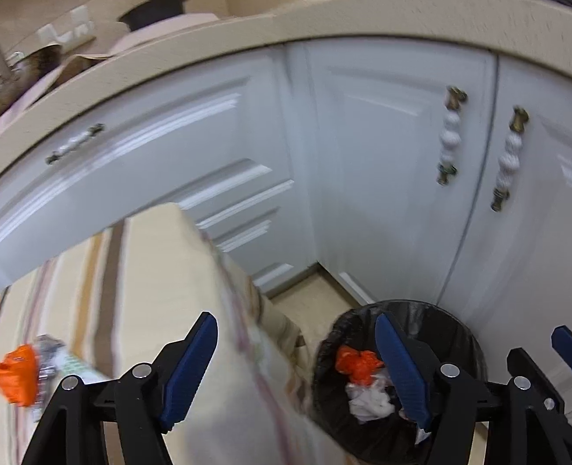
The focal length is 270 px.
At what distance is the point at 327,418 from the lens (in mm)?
297

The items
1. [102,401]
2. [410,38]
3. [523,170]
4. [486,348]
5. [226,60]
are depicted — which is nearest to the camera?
[102,401]

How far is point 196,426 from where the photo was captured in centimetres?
12.1

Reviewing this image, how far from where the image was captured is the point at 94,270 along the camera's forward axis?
0.820 ft

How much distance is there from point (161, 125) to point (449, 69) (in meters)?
0.44

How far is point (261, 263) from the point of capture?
0.72m

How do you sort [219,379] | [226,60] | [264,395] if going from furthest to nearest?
1. [226,60]
2. [264,395]
3. [219,379]

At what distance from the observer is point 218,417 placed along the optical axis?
127 mm

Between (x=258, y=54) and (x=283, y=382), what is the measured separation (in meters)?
0.53

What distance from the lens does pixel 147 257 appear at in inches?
9.76

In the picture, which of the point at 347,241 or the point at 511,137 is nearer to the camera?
the point at 511,137

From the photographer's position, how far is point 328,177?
1.842ft

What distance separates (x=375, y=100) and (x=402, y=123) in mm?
55

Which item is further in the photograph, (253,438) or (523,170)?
(523,170)

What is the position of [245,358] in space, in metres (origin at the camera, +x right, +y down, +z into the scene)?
(-0.031, 0.095, 0.188)

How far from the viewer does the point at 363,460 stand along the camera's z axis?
9.73 inches

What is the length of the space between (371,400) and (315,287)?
1.808 feet

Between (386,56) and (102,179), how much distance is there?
48.6cm

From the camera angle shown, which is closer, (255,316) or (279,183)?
(255,316)

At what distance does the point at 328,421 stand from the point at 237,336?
0.21 m

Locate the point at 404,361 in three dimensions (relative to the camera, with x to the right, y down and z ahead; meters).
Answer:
(0.041, 0.044, 0.079)

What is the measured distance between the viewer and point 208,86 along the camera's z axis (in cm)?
42.2

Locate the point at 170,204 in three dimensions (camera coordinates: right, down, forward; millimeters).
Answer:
(-148, -37, 324)
